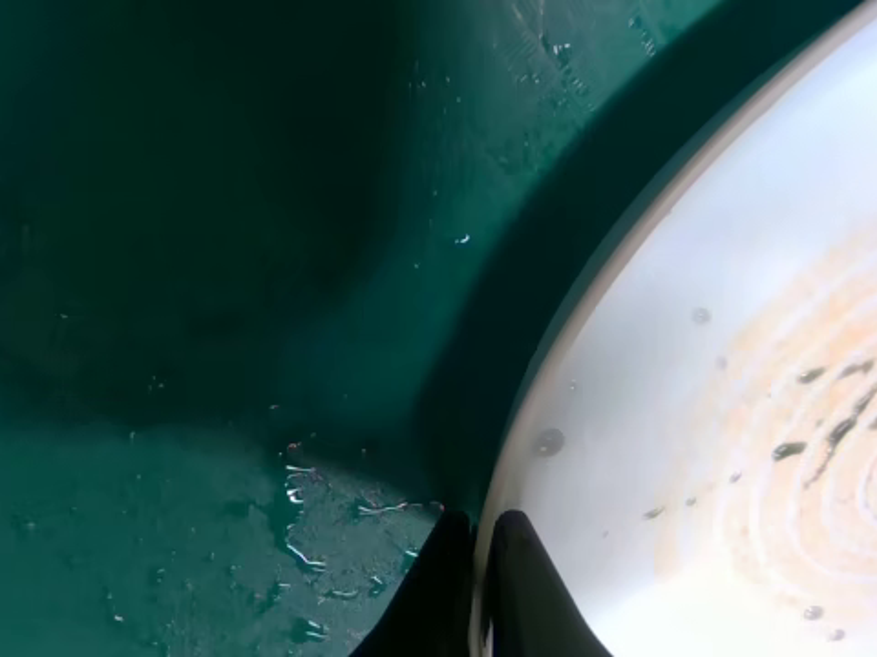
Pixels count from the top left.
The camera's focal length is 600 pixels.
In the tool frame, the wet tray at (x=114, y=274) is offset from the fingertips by 5 centimetres to the left, 5 centimetres up and 0 centimetres back.
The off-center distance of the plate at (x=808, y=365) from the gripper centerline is 5 centimetres to the right.
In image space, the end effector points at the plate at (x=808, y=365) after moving up.
